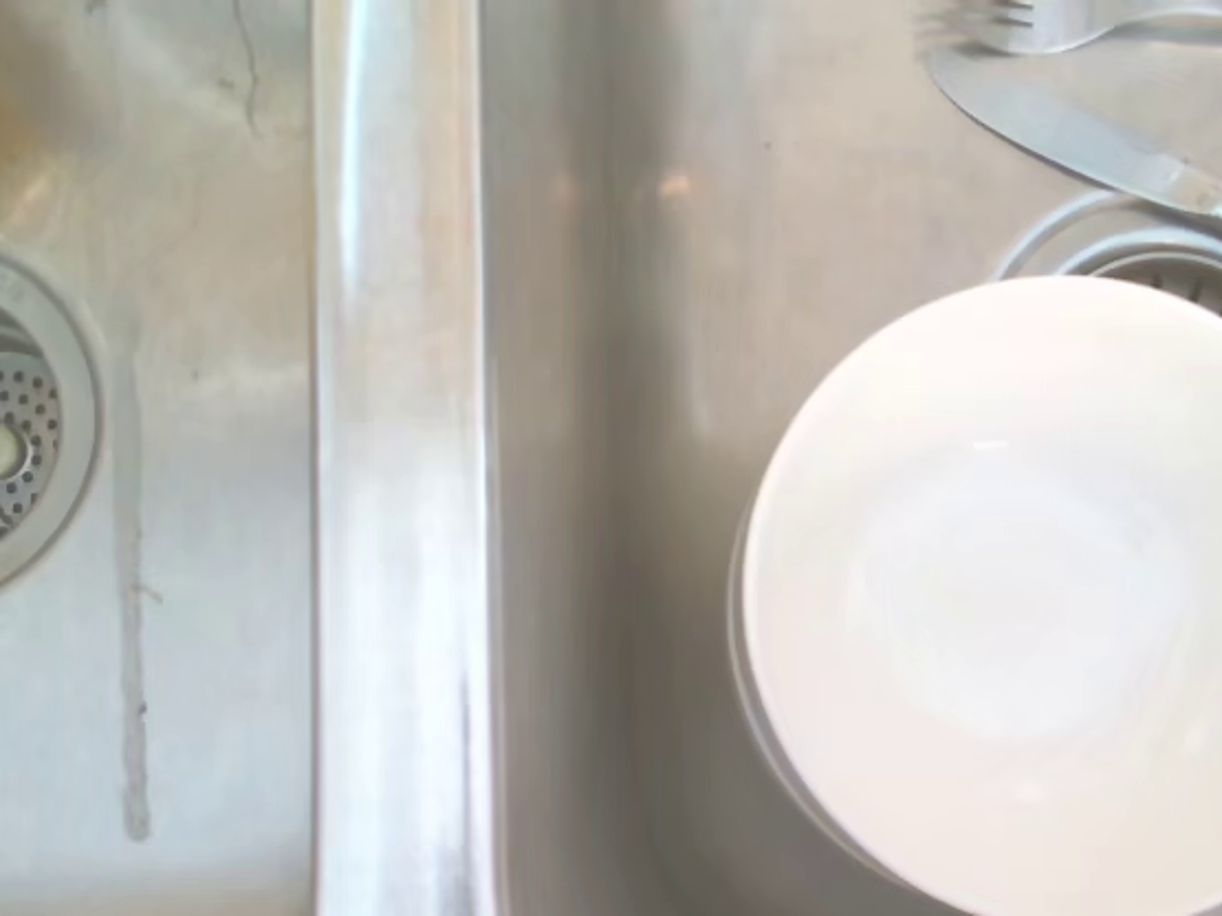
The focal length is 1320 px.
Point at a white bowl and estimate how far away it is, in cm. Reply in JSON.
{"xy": [1066, 606], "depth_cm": 35.2}
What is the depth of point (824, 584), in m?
0.343
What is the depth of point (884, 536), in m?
0.349
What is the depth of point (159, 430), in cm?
44.7
